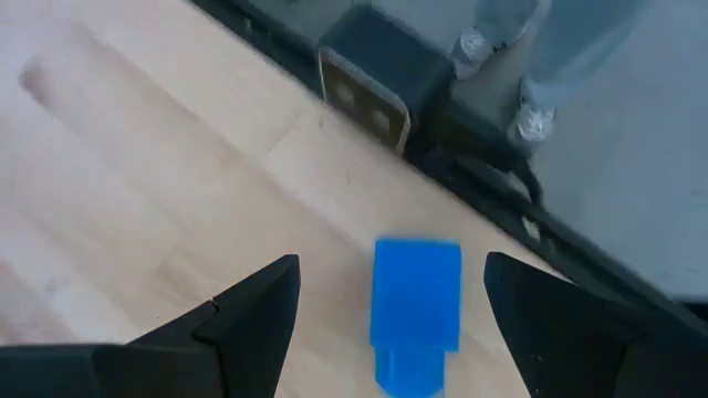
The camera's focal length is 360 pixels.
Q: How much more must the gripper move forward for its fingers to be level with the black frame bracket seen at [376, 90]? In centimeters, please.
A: About 3.7 cm.
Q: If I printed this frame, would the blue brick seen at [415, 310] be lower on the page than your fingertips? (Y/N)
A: Y.
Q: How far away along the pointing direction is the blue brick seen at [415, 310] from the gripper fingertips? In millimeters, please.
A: About 11 mm.
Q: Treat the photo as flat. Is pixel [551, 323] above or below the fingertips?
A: Below.
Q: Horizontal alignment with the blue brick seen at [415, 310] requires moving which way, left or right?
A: Right.
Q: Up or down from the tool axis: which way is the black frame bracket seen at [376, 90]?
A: Up.
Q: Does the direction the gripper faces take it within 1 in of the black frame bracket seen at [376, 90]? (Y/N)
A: N.
